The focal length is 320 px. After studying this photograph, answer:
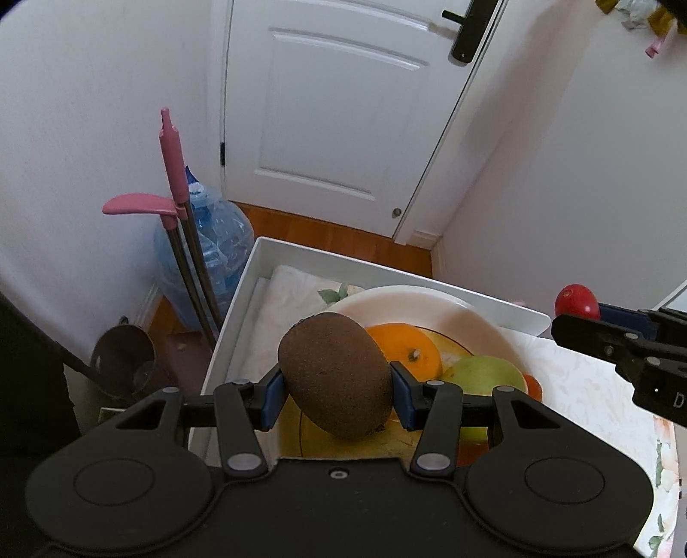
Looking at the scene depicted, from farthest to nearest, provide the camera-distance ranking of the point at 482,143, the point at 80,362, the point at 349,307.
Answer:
the point at 482,143 > the point at 80,362 > the point at 349,307

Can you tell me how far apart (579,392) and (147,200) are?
534 millimetres

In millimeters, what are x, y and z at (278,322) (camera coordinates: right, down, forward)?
(-41, 18, 215)

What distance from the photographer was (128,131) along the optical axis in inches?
22.39

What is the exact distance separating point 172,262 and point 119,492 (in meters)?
0.777

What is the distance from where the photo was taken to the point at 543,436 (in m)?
0.061

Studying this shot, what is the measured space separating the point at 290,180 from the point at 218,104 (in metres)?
0.425

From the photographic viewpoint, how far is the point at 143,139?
0.649 m

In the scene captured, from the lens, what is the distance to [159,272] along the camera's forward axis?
76.6 cm

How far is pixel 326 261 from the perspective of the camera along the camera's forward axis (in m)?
0.233

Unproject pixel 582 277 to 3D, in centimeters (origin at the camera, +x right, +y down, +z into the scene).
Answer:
(49.0, -3.9, 50.6)

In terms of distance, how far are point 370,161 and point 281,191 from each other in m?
0.394

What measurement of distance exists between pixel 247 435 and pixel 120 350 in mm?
860

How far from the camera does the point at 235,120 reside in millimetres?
989

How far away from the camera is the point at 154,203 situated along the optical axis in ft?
1.060

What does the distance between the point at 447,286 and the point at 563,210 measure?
1.938 ft

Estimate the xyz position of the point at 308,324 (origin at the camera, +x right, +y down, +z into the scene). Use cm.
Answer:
(-1.4, 1.2, 14.4)

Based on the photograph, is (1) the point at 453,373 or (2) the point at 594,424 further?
(2) the point at 594,424

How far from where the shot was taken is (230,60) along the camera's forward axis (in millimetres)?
790

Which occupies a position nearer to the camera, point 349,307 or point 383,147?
point 349,307

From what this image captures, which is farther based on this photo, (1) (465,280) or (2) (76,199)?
(1) (465,280)

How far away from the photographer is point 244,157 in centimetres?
112.6

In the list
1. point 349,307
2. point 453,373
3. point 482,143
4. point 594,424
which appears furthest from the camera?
point 482,143
